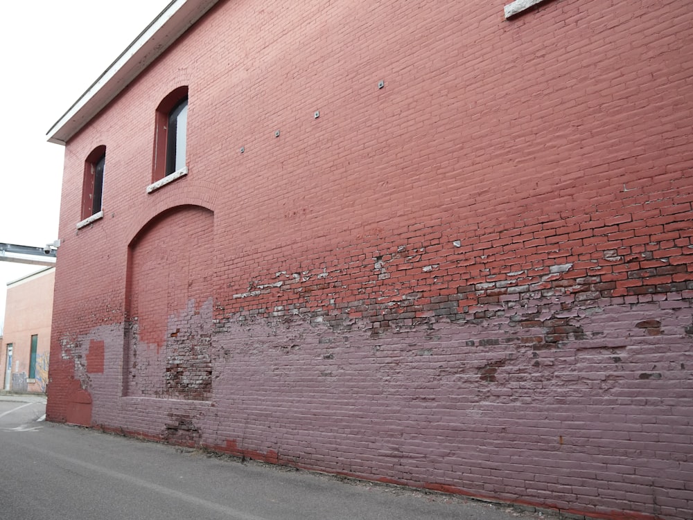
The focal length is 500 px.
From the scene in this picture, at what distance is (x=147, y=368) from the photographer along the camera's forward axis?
9.70 meters

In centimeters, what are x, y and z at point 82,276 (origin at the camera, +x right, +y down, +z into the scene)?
(-628, 40, 1198)

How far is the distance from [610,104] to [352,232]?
3066 millimetres

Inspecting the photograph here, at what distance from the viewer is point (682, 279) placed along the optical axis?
3.93 m

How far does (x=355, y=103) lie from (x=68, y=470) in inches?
242

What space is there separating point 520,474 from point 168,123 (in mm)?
9563

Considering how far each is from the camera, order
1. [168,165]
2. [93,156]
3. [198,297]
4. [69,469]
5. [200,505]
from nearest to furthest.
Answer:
1. [200,505]
2. [69,469]
3. [198,297]
4. [168,165]
5. [93,156]

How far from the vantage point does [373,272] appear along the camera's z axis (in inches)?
233

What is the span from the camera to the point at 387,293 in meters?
5.75

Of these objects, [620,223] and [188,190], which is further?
[188,190]

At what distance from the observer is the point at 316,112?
7027 millimetres

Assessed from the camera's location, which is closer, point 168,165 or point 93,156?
point 168,165

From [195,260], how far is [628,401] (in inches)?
277

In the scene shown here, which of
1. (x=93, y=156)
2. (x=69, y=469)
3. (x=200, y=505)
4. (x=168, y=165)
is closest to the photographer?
(x=200, y=505)

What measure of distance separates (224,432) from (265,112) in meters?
4.87

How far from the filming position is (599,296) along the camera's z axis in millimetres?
4293

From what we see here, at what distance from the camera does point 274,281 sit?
711 cm

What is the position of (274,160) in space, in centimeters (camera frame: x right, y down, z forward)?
(-107, -148, 750)

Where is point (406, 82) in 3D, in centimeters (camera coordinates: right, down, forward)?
(72, -214, 604)

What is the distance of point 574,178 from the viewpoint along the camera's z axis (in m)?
4.60

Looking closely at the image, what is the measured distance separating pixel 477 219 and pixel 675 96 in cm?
194

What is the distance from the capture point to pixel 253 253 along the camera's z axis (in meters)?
7.51

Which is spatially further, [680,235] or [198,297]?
[198,297]
